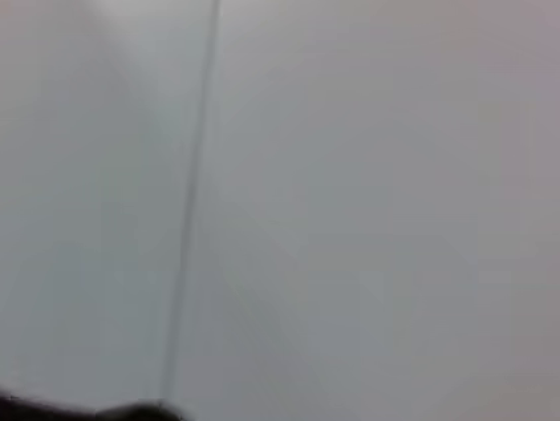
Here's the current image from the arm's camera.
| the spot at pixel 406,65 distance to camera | 620 millimetres. |
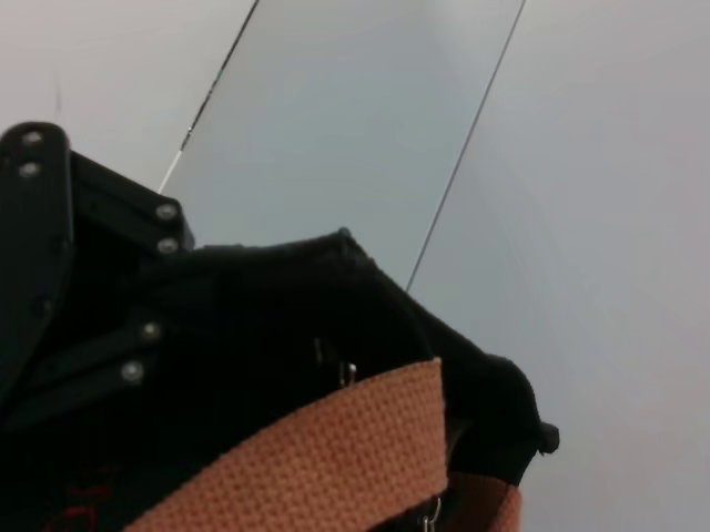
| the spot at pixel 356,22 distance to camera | 767 millimetres. |
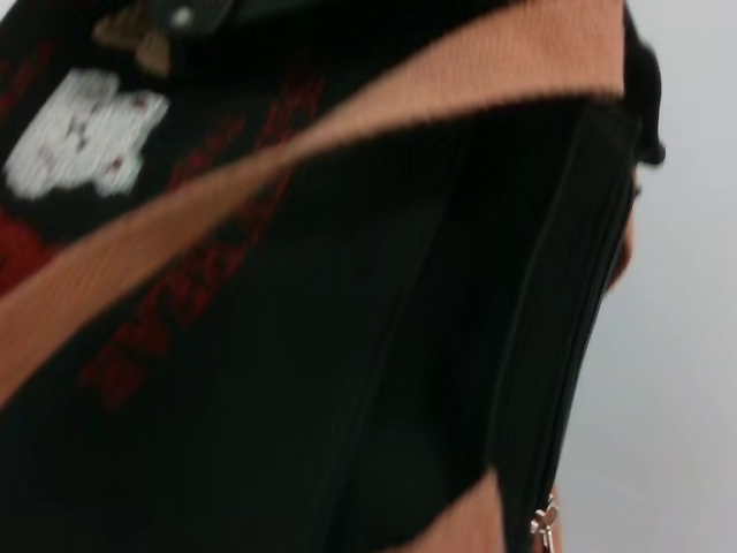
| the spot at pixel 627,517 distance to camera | 415 millimetres. |
